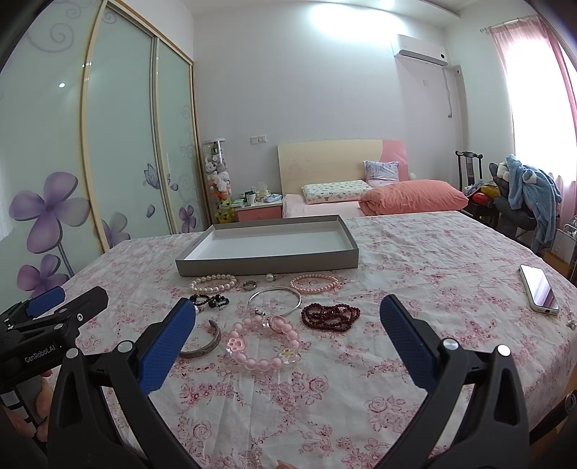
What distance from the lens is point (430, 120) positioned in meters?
2.150

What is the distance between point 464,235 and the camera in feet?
1.360

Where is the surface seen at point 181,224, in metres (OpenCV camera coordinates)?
(-0.943, -0.090, 1.820)

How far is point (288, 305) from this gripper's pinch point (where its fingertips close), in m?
0.170

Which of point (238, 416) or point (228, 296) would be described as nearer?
point (238, 416)

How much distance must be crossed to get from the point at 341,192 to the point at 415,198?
2.735 feet

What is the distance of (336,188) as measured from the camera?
6.792ft

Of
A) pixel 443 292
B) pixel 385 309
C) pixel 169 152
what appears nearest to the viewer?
pixel 385 309

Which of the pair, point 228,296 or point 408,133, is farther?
point 408,133

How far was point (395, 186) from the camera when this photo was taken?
1365 mm

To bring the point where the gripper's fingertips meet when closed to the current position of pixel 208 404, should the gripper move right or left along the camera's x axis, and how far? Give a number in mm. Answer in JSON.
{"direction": "left", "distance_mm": 74}

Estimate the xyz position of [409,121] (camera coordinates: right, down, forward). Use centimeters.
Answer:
(148.4, -138.2, 217.4)

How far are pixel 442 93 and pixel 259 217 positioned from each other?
9.646 ft

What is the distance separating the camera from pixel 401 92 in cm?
205.1

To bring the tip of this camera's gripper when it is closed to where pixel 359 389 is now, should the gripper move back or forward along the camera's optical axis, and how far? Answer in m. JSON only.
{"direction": "forward", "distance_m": 0.027}

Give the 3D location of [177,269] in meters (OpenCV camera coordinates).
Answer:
(-0.207, 0.066, 0.379)

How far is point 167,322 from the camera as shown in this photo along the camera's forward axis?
8.0 cm

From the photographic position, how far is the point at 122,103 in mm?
958

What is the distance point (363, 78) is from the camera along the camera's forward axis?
200.9 cm

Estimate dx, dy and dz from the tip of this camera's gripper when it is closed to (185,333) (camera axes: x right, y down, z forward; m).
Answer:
(-0.050, 0.011, -0.038)

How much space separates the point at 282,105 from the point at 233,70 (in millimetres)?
749

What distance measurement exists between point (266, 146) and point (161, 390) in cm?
241.8

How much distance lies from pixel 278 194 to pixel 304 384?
7.780ft

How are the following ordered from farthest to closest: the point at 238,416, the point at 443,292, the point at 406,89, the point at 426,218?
1. the point at 406,89
2. the point at 426,218
3. the point at 443,292
4. the point at 238,416

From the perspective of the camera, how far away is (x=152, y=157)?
139.4cm

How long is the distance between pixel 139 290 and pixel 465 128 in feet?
11.816

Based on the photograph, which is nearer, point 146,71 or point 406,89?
point 146,71
